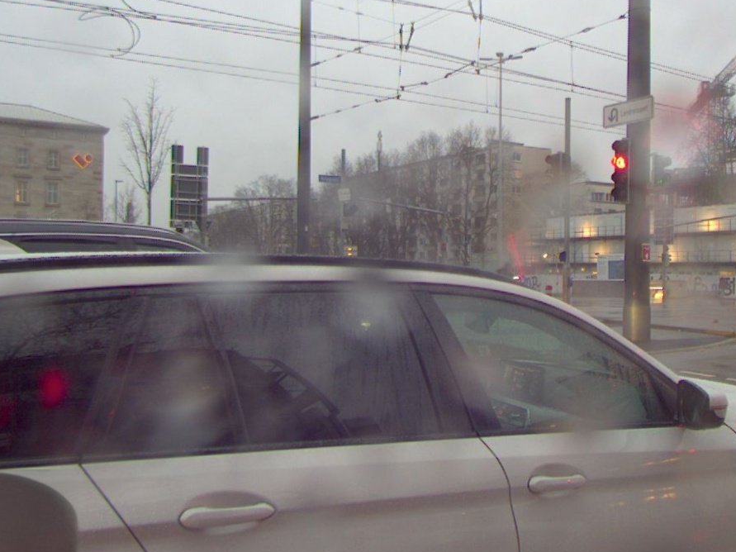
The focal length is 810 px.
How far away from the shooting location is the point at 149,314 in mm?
2091

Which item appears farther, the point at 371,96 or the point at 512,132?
the point at 371,96

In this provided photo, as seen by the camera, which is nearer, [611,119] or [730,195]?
[611,119]

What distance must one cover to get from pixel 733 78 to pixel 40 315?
14.2 m

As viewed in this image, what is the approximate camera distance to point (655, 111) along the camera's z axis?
1422cm

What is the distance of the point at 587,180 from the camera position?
15085 millimetres

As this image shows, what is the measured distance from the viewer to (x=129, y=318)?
204 centimetres

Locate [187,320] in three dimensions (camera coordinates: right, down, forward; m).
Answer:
(-0.47, 0.11, 2.14)

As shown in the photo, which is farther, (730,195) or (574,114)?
(730,195)

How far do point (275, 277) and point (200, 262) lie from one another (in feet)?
0.66

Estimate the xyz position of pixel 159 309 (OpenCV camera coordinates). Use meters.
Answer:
(-0.52, 0.08, 2.06)

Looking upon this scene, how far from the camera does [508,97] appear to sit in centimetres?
1507

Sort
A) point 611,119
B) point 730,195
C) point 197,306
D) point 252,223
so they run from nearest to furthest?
point 197,306 → point 252,223 → point 611,119 → point 730,195

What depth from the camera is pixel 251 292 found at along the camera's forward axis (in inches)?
87.3

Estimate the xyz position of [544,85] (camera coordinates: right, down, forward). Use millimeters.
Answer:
(3259, -3364, 14824)

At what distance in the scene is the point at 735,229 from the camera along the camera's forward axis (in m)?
75.8

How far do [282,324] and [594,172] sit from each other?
13.6m

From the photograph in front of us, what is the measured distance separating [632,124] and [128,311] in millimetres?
13818

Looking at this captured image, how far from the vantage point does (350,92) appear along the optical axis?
2311 cm

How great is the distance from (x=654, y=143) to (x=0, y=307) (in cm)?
1398

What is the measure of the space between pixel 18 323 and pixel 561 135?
15139mm

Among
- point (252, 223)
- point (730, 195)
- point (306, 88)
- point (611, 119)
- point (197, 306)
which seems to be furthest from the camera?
point (730, 195)

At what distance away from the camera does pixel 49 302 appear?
1.96 metres
